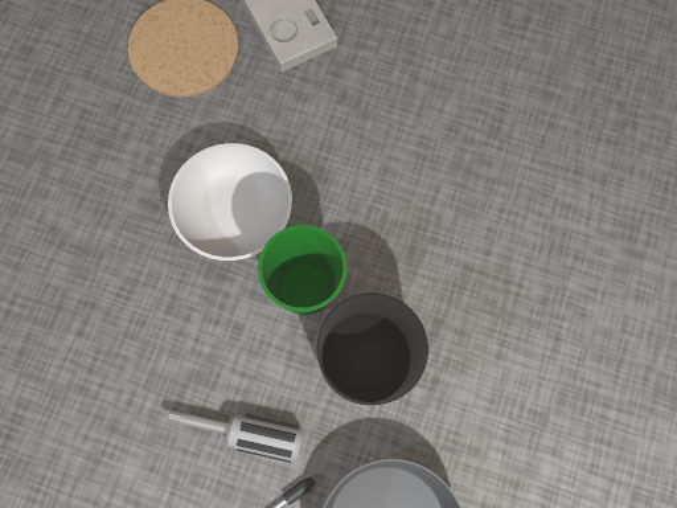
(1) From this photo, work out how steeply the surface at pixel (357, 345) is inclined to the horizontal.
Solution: approximately 0 degrees
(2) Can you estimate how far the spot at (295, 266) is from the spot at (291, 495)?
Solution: approximately 7.2 inches
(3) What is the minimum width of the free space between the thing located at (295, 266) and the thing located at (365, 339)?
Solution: approximately 0.2 inches
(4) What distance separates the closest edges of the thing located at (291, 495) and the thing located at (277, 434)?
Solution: approximately 0.7 inches
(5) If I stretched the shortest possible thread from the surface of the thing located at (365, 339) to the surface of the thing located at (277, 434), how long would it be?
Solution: approximately 1.5 inches
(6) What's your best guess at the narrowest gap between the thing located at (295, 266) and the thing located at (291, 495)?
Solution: approximately 5.0 inches
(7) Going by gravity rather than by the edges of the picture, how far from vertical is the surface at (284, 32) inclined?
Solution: approximately 89 degrees
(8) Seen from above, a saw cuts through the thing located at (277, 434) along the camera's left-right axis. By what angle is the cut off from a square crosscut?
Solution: approximately 83 degrees
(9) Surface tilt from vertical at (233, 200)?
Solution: approximately 90 degrees
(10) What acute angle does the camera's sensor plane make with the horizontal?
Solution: approximately 14 degrees
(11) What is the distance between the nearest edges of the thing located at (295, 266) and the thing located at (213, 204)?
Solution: approximately 0.6 inches
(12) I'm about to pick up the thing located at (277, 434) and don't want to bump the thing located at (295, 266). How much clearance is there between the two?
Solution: approximately 3.4 inches
